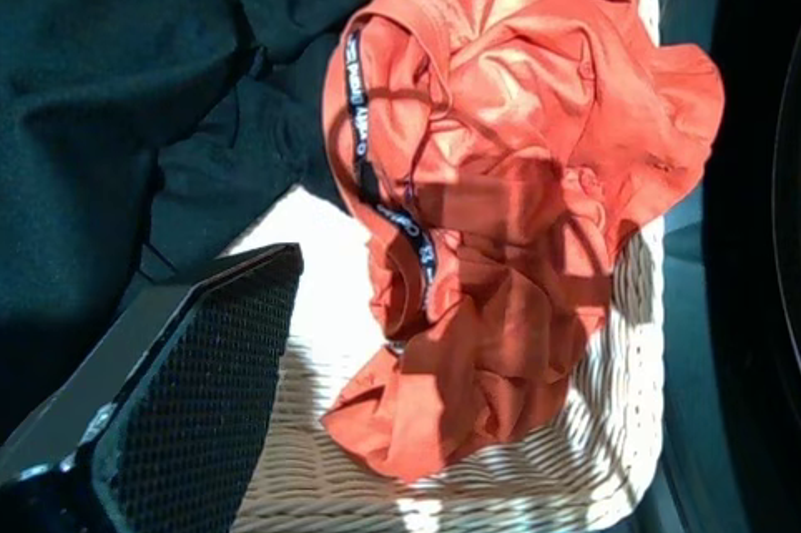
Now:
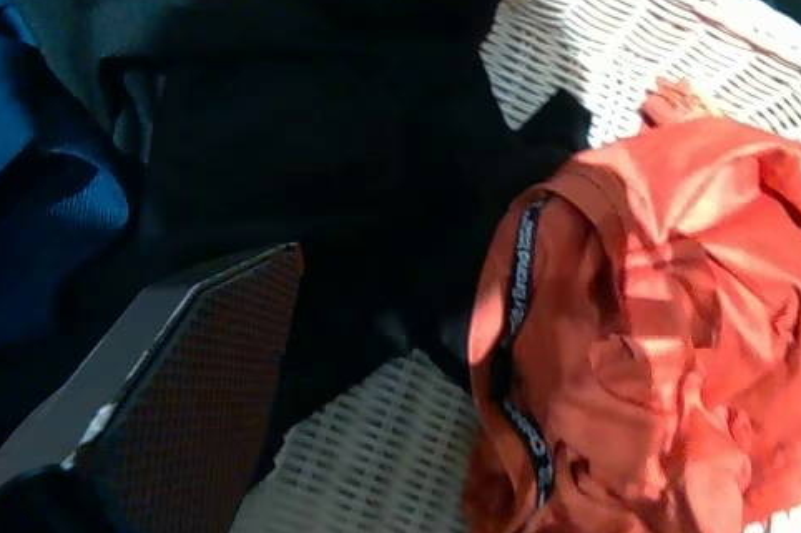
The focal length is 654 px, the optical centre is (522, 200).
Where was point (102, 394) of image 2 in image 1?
on the gripper
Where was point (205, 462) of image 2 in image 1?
on the gripper
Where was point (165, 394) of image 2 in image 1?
on the gripper
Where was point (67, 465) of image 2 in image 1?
on the gripper
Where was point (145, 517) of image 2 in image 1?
on the gripper
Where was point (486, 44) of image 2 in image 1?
out of view
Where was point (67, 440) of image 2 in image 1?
on the gripper
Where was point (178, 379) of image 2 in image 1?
on the gripper
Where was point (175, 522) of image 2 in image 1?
on the gripper
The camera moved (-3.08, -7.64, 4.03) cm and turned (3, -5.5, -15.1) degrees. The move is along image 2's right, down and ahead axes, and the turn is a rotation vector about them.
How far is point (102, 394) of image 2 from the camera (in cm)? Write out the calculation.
Same point in image 1: it moves with the camera, so can't triangulate
Estimated depth ≈ 6.4 cm
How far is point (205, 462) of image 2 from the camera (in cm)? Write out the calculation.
Same point in image 1: it moves with the camera, so can't triangulate
Estimated depth ≈ 7.7 cm
